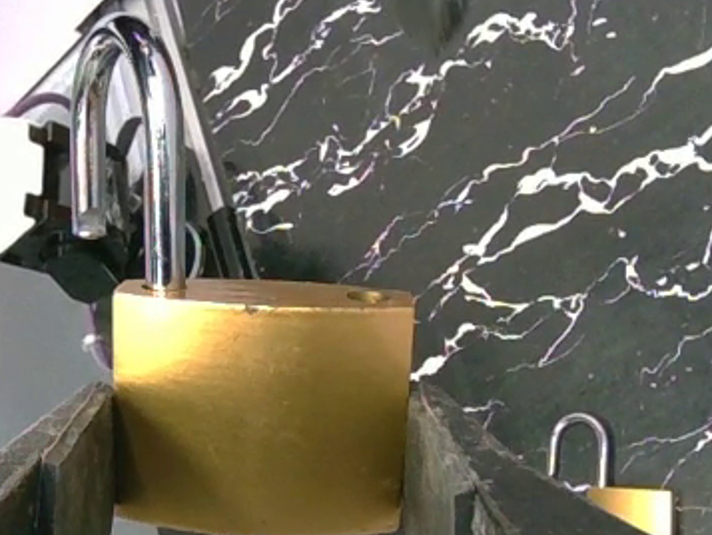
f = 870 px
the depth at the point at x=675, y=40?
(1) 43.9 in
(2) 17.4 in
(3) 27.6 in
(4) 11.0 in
2
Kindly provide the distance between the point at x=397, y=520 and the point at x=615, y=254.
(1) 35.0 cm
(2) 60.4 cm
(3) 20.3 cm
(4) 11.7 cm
1
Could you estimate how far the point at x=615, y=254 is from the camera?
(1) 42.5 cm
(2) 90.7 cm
1
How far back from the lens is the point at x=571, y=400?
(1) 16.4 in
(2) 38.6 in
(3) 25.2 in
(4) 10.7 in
1
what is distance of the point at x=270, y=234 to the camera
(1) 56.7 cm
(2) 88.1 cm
1
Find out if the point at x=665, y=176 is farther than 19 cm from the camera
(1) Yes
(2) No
1
